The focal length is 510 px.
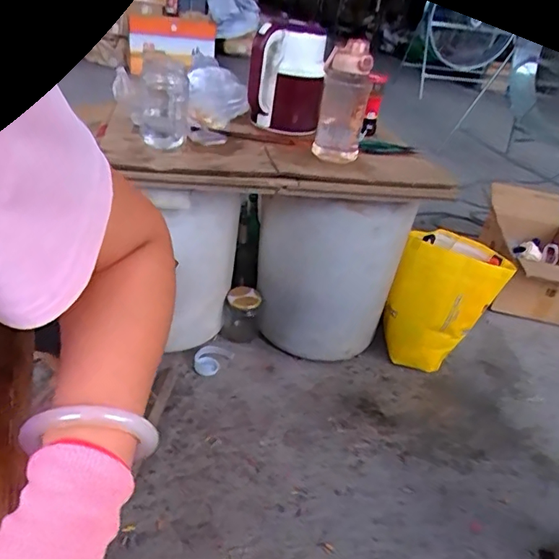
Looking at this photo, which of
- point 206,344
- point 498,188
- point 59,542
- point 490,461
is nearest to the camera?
point 59,542

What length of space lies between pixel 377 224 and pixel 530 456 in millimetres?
589

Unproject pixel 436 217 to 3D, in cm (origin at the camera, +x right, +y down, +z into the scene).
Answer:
(70.6, -27.7, 228.6)

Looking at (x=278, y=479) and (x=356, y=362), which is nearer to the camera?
(x=278, y=479)

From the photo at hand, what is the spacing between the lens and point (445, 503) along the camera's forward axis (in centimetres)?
98.3

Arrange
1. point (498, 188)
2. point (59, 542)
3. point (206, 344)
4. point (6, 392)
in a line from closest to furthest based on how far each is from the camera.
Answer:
point (59, 542), point (6, 392), point (206, 344), point (498, 188)

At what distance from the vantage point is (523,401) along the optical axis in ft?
4.05

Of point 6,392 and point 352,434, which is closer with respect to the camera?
point 6,392

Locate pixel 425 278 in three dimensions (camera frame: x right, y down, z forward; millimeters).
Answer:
(359, -3, 1249)

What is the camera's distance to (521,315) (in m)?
1.59

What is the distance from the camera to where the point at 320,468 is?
3.300 ft

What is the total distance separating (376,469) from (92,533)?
0.88m

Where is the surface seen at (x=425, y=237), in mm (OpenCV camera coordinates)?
(367, -107, 1284)

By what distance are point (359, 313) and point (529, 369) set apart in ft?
1.62

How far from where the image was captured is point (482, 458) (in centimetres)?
108.0

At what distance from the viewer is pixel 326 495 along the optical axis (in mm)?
956

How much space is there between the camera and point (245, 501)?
92.9cm

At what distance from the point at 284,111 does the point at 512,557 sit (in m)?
0.98

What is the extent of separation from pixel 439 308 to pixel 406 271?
123 millimetres

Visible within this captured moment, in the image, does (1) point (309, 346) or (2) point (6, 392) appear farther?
(1) point (309, 346)

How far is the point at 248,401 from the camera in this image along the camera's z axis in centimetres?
115.1

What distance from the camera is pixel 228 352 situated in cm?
124.5

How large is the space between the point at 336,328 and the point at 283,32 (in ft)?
2.26
